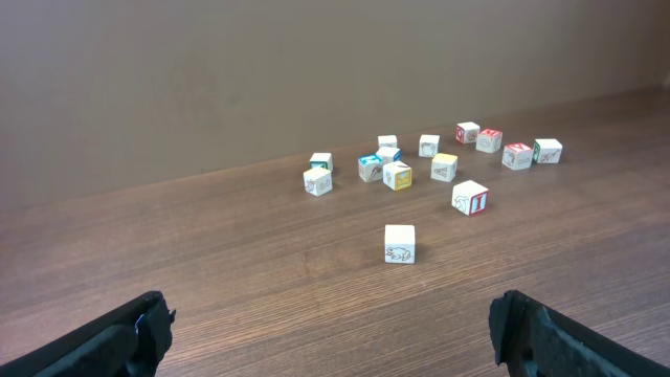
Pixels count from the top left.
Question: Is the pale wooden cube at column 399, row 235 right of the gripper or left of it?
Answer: Confirmed: right.

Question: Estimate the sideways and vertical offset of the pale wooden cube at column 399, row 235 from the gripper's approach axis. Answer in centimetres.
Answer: The gripper should go 6.6cm right and 12.8cm down.

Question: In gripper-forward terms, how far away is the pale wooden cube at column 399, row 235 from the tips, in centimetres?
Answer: Roughly 23.0cm ahead of the tips.

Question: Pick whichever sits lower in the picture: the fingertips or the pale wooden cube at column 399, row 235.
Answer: The fingertips are lower in the picture.

